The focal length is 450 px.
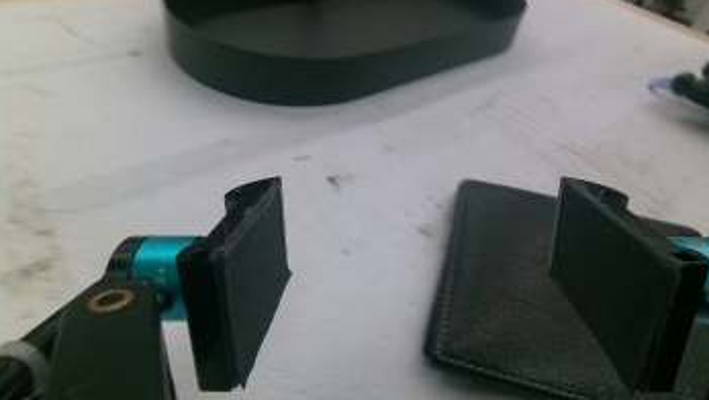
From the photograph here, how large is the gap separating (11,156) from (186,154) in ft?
0.23

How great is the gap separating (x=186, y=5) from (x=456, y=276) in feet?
0.83

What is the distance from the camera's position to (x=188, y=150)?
0.709 feet

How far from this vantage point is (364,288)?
6.71 inches

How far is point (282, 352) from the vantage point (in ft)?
0.49

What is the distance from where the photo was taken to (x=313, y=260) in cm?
17.8

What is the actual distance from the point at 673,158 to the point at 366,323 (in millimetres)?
240

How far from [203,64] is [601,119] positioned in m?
0.26

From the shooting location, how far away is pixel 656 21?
48.6 centimetres

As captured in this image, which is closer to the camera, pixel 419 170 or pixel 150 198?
pixel 150 198

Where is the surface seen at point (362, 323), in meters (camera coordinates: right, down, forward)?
(0.003, 0.045, 0.160)

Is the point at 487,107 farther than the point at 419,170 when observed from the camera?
Yes

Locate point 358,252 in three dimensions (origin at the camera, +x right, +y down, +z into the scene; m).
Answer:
(0.002, 0.022, 0.183)

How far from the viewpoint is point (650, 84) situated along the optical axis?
34.8cm

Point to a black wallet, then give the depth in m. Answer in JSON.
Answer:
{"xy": [520, 296], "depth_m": 0.170}

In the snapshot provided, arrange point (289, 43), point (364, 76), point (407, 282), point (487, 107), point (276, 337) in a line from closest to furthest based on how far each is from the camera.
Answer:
point (276, 337)
point (407, 282)
point (364, 76)
point (487, 107)
point (289, 43)

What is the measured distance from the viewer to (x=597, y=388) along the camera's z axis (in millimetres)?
145

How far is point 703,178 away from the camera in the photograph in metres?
0.26
